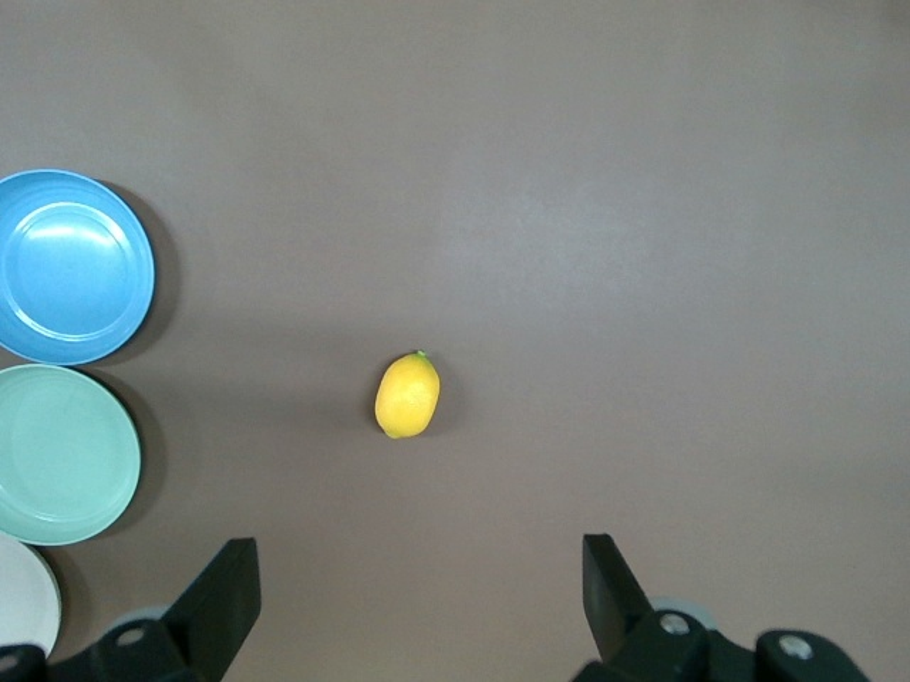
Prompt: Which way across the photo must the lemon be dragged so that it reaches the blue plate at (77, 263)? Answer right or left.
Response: Left

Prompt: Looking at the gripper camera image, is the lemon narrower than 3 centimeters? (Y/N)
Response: N

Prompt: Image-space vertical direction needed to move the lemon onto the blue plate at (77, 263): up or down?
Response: Up

